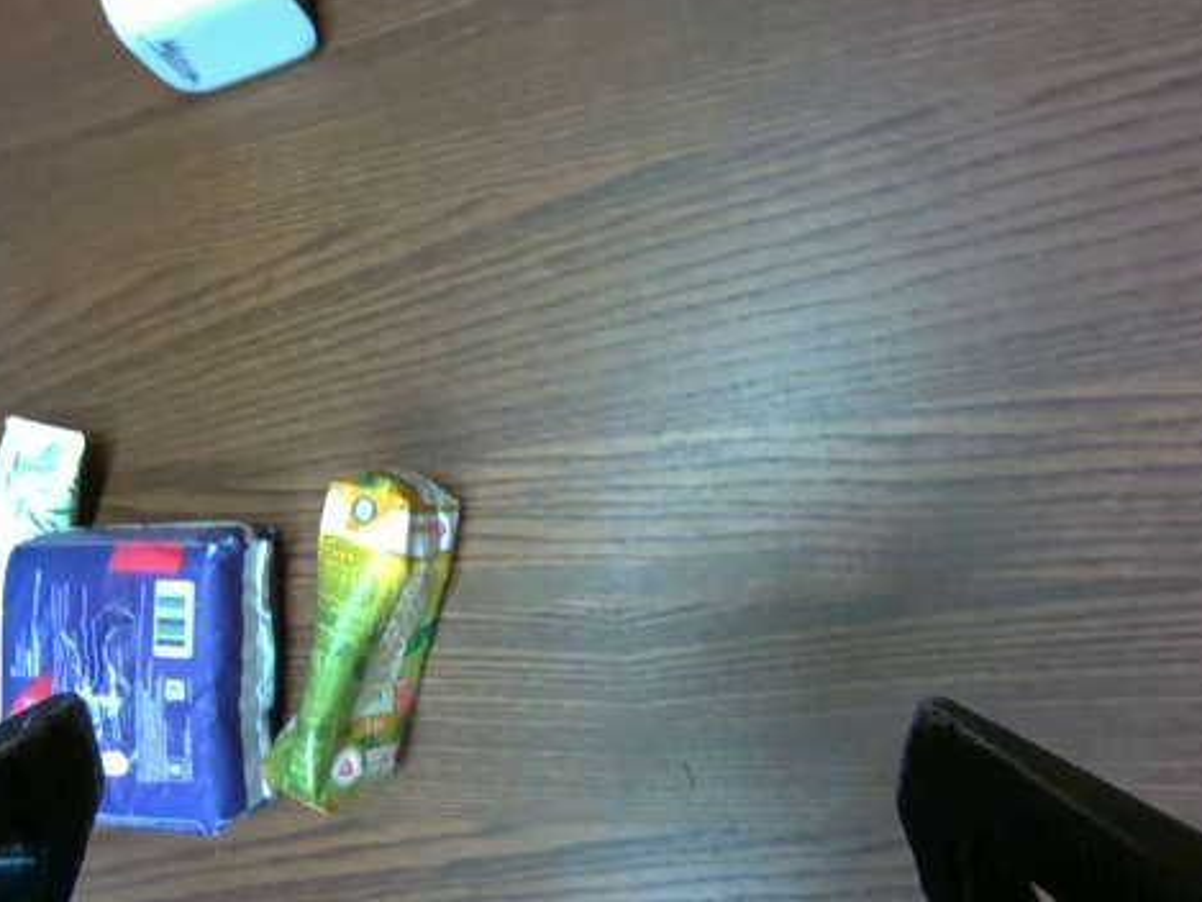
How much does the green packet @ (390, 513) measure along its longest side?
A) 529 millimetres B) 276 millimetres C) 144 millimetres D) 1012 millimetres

C

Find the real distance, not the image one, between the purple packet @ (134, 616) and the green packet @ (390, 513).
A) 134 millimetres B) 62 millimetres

A

